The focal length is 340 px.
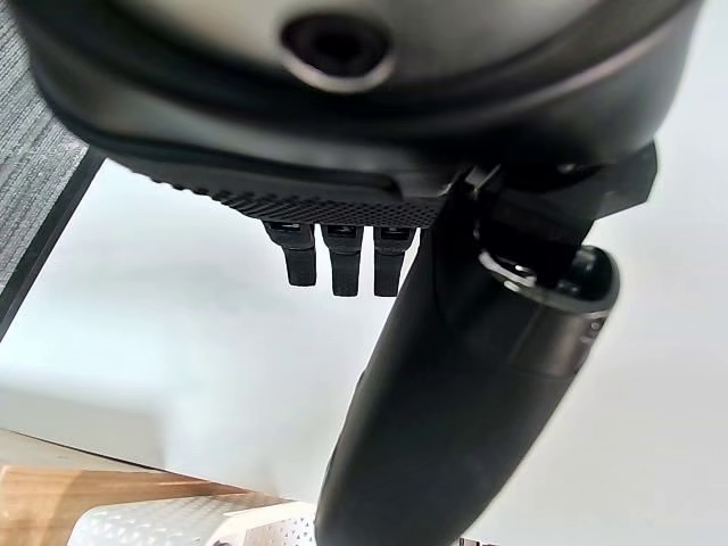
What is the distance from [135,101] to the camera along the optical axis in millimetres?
47

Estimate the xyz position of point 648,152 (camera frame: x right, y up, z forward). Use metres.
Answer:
(0.048, 0.024, 0.061)

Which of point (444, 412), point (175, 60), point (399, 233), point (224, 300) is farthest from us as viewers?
point (224, 300)

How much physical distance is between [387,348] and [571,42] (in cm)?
5.6

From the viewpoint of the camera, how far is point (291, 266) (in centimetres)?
15.2

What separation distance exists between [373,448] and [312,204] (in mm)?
55

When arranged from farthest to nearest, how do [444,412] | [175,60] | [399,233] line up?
[399,233], [444,412], [175,60]

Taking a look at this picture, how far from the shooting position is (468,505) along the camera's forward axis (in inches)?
2.84

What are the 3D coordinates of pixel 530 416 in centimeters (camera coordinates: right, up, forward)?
(2.7, -2.3, 6.1)

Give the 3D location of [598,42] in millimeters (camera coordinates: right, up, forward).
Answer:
(26, 30, 42)

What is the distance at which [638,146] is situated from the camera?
5.9cm

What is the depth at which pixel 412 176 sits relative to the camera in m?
0.06

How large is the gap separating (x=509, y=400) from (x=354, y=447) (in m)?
0.04

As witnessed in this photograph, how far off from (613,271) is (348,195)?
0.05m

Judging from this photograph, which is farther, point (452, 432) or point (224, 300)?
point (224, 300)

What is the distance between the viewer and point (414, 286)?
67 millimetres

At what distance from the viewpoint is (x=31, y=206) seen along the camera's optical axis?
650mm

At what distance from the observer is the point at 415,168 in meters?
0.06

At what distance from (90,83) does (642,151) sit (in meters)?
0.09

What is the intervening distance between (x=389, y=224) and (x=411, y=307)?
0.098 feet

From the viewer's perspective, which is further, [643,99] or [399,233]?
[399,233]

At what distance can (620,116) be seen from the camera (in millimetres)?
51

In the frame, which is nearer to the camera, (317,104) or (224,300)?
(317,104)
